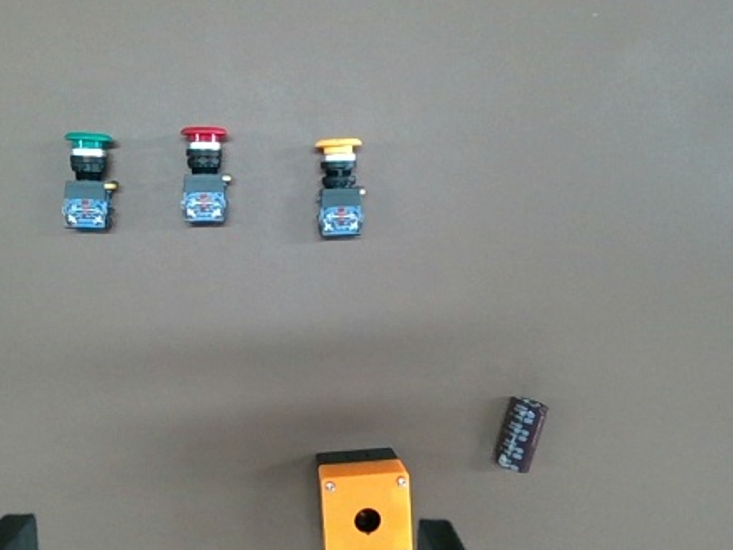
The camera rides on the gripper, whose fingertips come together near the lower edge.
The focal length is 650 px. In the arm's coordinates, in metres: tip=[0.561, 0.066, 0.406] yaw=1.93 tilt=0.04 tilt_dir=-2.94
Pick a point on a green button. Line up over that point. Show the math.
Green button: pixel (85, 181)
Where the gripper would land: (257, 332)
Error right in the image ≈ -0.138 m
Error up in the image ≈ 0.132 m
Image right, in the arm's axes = (cos(yaw), sin(yaw)) = (cos(1.93), sin(1.93)) = (-0.352, 0.936)
Image up, in the arm's axes = (-sin(yaw), cos(yaw)) = (-0.936, -0.352)
Move = error right × image right + error up × image up = -0.138 × (-0.352, 0.936) + 0.132 × (-0.936, -0.352) = (-0.075, -0.176) m
New position = tip + move = (0.561, 0.066) + (-0.075, -0.176) = (0.486, -0.110) m
Length of the move = √((-0.075)² + (-0.176)²) = 0.191 m
Lined up before moving (within 0.02 m)? 0.191 ≥ 0.02, so no
